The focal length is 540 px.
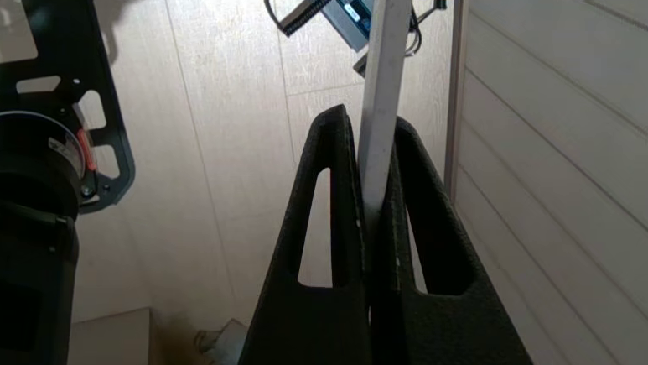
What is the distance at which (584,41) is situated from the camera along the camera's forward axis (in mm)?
769

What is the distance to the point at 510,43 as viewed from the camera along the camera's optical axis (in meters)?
0.966

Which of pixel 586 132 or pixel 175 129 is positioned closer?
pixel 586 132

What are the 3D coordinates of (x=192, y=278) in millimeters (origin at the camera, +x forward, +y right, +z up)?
(1405, -340, -244)

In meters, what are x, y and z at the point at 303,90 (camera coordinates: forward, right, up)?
(1.172, -0.046, 0.203)

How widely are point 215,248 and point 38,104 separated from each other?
99.7 centimetres

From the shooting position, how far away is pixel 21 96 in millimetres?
398

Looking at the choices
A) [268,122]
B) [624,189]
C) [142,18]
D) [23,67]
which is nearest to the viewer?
[23,67]

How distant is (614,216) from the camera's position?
794 millimetres

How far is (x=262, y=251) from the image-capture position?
141.3 centimetres

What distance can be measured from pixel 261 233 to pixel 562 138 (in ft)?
2.512

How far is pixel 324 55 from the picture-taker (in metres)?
1.133

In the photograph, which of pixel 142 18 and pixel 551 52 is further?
pixel 142 18

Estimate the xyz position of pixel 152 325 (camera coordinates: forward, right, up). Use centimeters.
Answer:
(139.7, -43.9, -35.9)

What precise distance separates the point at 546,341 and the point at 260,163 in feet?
2.305

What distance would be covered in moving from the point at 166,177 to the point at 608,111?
889 mm

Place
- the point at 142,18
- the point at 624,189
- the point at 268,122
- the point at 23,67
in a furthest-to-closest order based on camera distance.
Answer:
1. the point at 268,122
2. the point at 142,18
3. the point at 624,189
4. the point at 23,67

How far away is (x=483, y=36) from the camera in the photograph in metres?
1.059

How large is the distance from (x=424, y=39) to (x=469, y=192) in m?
0.383

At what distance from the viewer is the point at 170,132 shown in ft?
3.802

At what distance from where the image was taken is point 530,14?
0.887m

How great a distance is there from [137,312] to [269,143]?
57.1 cm

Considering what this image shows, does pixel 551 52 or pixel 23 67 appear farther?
pixel 551 52
